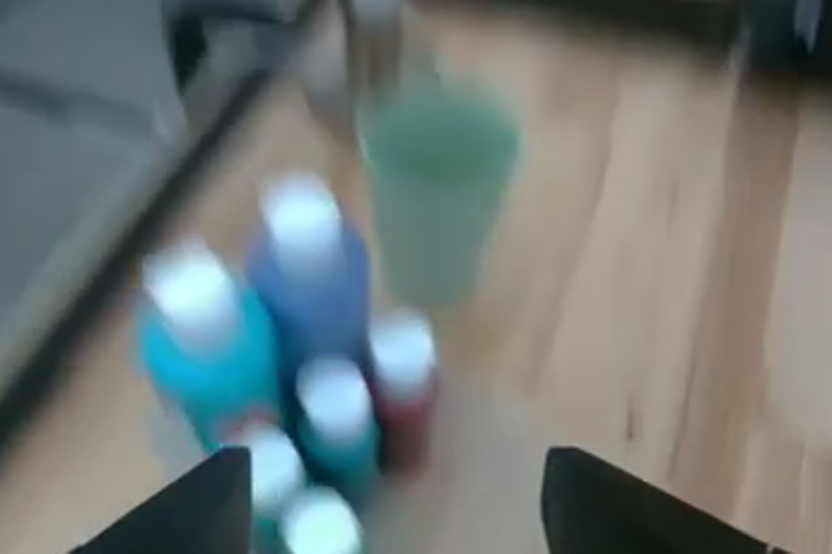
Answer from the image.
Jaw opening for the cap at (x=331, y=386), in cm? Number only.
2.6

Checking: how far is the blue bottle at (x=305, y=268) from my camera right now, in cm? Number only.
29.0

